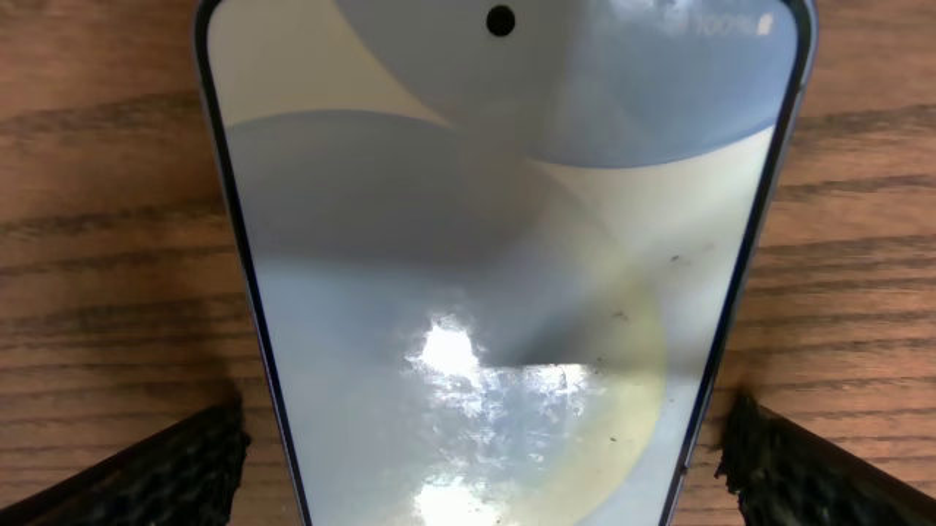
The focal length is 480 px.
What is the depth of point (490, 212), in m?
0.067
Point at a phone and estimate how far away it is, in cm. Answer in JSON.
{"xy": [499, 161], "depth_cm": 6.3}
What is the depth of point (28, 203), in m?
0.075
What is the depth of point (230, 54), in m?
0.061
